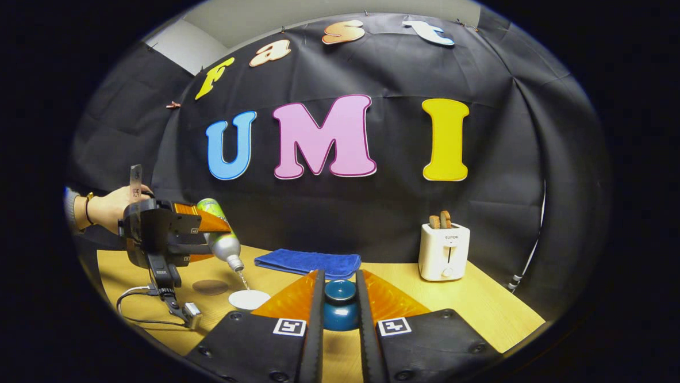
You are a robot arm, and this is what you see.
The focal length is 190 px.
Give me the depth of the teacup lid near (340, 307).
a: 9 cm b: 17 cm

a: 9 cm

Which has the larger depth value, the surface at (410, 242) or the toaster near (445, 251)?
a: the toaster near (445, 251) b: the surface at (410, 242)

b: the surface at (410, 242)

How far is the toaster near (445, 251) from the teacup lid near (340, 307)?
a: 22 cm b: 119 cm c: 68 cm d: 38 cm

d: 38 cm

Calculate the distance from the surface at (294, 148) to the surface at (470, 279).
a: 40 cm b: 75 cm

b: 75 cm

